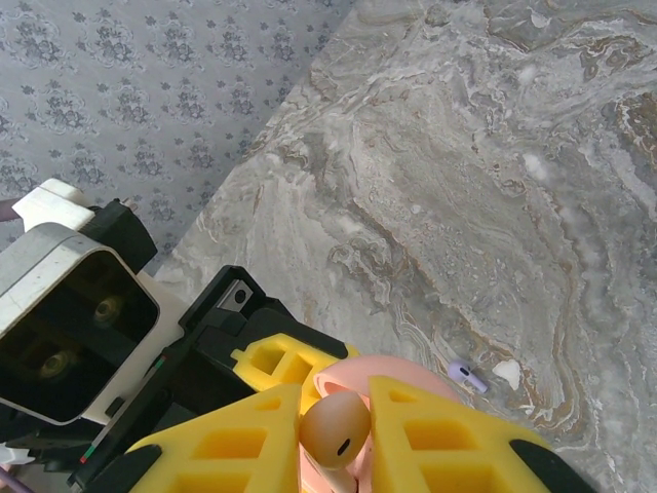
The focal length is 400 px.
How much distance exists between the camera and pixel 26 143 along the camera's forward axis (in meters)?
0.535

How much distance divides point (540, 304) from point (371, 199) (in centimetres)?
21.1

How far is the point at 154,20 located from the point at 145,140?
16.9 cm

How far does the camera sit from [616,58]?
0.345 meters

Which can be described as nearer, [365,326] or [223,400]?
[223,400]

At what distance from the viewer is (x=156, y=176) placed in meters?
0.654

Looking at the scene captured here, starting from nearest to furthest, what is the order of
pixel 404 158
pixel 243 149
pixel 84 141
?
pixel 404 158 < pixel 84 141 < pixel 243 149

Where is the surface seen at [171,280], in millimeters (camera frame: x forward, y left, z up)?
(636, 252, -55)

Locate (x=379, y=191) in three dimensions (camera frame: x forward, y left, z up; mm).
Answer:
(450, -55, 61)

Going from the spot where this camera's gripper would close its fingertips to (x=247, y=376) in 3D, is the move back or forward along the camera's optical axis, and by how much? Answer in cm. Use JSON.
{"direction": "forward", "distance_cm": 4.4}

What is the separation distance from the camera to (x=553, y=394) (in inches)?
10.79

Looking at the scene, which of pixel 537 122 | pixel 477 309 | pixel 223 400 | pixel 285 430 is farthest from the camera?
pixel 537 122

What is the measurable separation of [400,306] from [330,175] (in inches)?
8.32

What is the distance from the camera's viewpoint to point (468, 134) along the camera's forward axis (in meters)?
0.408

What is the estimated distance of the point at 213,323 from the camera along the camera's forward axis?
161mm

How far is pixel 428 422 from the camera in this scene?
0.232ft

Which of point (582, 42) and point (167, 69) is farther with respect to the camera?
point (167, 69)

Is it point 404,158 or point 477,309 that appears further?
point 404,158

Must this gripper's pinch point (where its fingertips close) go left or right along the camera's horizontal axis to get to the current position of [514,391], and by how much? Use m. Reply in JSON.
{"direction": "right", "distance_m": 0.133}

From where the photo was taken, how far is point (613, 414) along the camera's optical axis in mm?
252

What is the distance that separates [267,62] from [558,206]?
1.721 ft

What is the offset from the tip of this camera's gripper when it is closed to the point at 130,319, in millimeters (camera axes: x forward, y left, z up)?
(44, 70, 10)

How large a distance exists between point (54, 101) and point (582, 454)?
0.683 m

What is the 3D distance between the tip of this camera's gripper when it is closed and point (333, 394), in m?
0.009

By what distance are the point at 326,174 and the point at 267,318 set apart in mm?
380

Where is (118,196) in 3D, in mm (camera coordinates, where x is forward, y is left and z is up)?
(635, 338, 78)

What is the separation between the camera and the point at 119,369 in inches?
5.31
